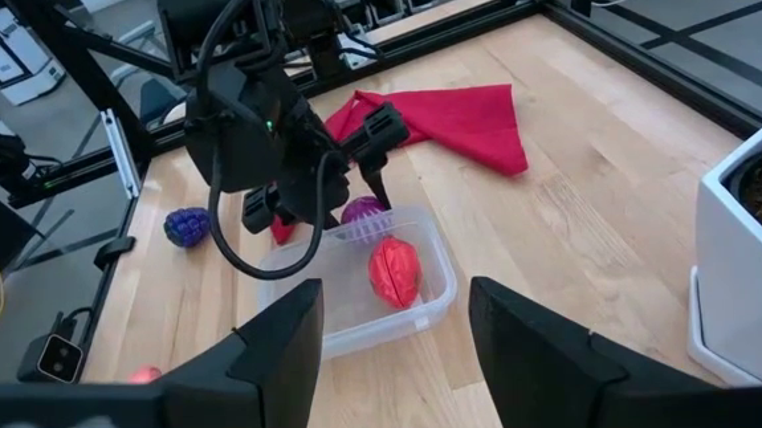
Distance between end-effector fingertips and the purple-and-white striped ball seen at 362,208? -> Distance from the claw tips to the purple-and-white striped ball seen at 362,208 is estimated at 337 millimeters.
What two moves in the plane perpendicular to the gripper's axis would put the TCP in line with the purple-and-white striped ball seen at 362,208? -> In the tool frame, pointing the fingers straight at the purple-and-white striped ball seen at 362,208 calls for a shift of 3 millimeters left and 89 millimeters down.
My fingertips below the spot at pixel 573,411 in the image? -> No.
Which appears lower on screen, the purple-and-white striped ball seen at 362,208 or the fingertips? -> The fingertips are lower in the picture.
